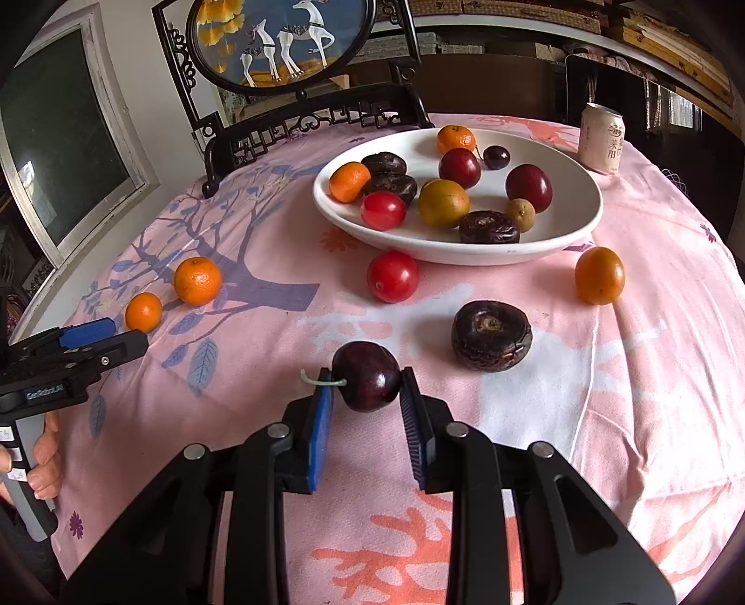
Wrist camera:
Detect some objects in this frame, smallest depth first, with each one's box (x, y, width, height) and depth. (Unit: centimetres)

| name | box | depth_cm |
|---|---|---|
| dark brown water chestnut | [332, 341, 69, 71] | 11.4 |
| dark brown water chestnut | [451, 301, 81, 71] | 12.5 |
| yellow-orange cherry tomato | [575, 247, 51, 58] | 12.8 |
| red cherry tomato | [367, 251, 53, 52] | 16.0 |
| dark brown water chestnut | [459, 210, 61, 34] | 16.2 |
| small brown longan | [504, 198, 32, 35] | 17.1 |
| white oval plate | [313, 129, 290, 137] | 17.8 |
| red cherry tomato | [361, 191, 46, 40] | 19.5 |
| dark brown water chestnut | [363, 173, 55, 34] | 21.4 |
| dark brown water chestnut | [361, 152, 46, 24] | 23.4 |

